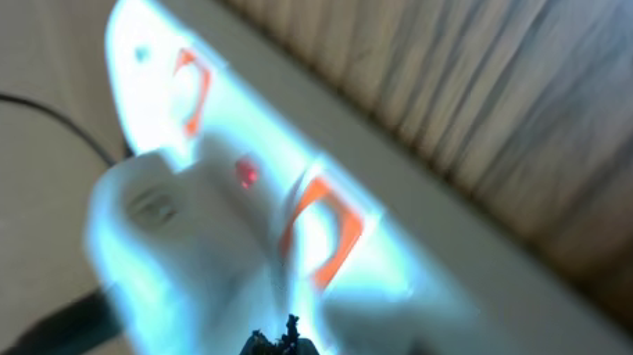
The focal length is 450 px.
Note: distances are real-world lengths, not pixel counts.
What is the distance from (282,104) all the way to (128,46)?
65 millimetres

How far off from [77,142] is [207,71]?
39.1 cm

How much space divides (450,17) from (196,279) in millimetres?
68

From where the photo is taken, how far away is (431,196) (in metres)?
0.090

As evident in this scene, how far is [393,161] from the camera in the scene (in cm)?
9.5

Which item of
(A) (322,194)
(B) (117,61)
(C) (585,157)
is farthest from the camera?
(B) (117,61)

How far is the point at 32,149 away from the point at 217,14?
0.414 meters

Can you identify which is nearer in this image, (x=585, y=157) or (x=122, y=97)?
(x=585, y=157)

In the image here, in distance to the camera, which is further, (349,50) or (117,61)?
(117,61)

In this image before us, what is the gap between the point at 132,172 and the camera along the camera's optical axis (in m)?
0.101

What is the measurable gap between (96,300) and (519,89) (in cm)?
9.4

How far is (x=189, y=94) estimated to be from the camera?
11.9 centimetres

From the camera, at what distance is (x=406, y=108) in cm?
9.4

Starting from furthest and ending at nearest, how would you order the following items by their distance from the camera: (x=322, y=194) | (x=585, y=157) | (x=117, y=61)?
1. (x=117, y=61)
2. (x=322, y=194)
3. (x=585, y=157)

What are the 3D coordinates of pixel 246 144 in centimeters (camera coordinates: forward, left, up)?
(10.5, 1.7, 0.8)

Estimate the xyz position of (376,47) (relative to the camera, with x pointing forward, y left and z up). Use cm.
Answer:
(9.4, -1.2, 2.6)

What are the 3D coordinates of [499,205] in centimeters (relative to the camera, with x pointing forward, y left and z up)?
(8.6, -3.4, -0.5)

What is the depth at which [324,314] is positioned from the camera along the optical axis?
102 millimetres

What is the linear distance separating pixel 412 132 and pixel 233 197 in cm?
4.5

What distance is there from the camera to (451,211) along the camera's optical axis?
0.288 feet

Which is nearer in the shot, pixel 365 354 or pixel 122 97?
pixel 365 354

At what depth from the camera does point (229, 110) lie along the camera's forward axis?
0.355 feet

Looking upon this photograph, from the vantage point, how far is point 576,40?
65 millimetres
